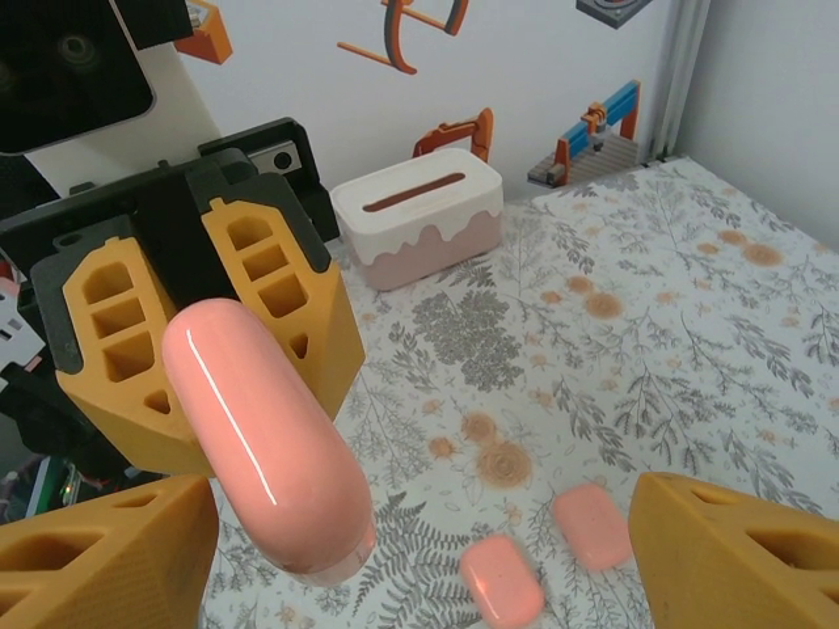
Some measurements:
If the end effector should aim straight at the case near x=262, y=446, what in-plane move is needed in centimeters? left 2.6, up 1.6
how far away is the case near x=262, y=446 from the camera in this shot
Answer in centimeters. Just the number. 8.4
